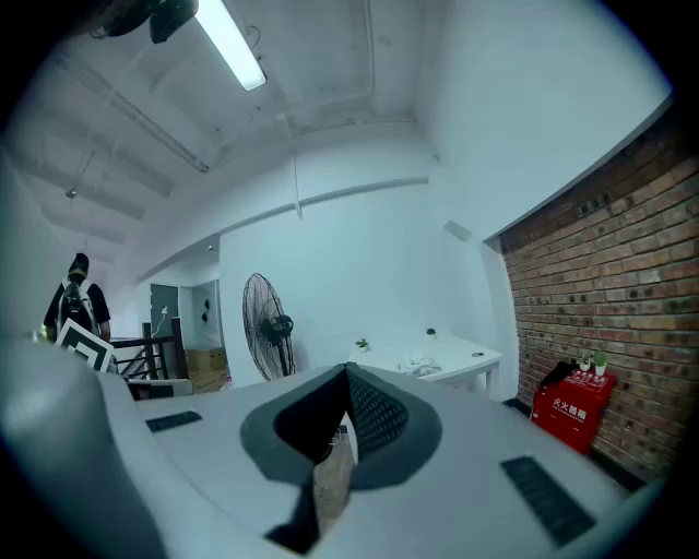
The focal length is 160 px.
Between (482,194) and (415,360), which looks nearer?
(415,360)

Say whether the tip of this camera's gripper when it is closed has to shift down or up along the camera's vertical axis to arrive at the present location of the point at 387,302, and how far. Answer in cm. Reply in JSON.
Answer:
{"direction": "down", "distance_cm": 9.1}

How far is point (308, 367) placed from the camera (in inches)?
47.84

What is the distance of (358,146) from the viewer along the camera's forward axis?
133.7 centimetres

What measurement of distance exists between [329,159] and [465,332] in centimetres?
193.1

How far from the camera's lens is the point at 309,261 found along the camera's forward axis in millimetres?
1318

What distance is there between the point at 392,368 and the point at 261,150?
2485 millimetres

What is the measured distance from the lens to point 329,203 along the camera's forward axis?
1356mm

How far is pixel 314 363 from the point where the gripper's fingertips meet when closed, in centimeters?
127.9

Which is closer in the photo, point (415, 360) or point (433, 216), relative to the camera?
point (415, 360)

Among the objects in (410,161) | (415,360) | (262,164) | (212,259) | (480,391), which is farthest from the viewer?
(212,259)

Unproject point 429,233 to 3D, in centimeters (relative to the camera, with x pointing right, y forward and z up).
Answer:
(64.7, 123.4, 41.3)

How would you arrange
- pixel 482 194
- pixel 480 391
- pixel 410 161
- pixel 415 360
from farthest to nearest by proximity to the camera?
pixel 410 161, pixel 480 391, pixel 482 194, pixel 415 360

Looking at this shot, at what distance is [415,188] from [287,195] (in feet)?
3.800

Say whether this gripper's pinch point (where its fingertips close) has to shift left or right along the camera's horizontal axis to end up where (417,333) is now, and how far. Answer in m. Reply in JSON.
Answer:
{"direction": "right", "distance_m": 0.512}

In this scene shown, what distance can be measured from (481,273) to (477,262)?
0.087 m

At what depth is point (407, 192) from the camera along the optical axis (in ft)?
4.241

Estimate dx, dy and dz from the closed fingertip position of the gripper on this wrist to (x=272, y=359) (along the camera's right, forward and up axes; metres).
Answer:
(-0.523, 0.902, -0.466)

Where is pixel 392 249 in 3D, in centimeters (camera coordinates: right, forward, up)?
(33.2, 125.4, 26.9)

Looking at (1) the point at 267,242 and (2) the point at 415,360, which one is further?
(1) the point at 267,242

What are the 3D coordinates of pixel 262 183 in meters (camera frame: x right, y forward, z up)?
(-0.899, 1.427, 1.027)

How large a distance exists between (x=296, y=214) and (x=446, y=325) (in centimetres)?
155.8

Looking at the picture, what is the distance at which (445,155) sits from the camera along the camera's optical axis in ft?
3.660

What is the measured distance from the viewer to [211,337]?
2.924 m

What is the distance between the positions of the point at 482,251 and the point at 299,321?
150.3 cm

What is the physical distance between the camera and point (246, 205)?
141.7 centimetres

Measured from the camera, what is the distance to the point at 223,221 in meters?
1.438
